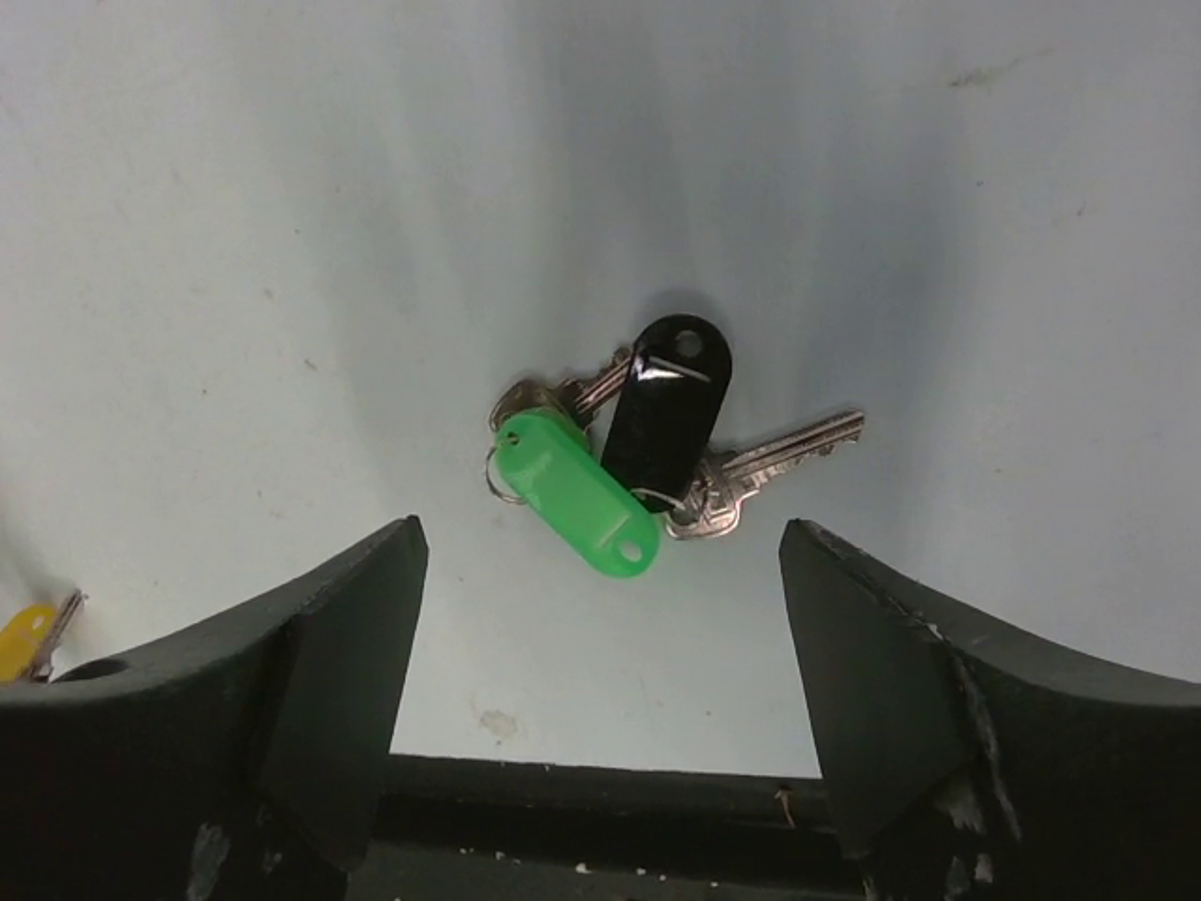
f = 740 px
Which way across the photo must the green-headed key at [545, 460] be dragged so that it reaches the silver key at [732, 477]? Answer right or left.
right

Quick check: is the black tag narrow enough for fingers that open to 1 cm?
no

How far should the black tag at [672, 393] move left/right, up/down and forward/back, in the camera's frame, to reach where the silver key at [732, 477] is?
right by 1.5 cm, down by 1.9 cm, forward by 0.9 cm

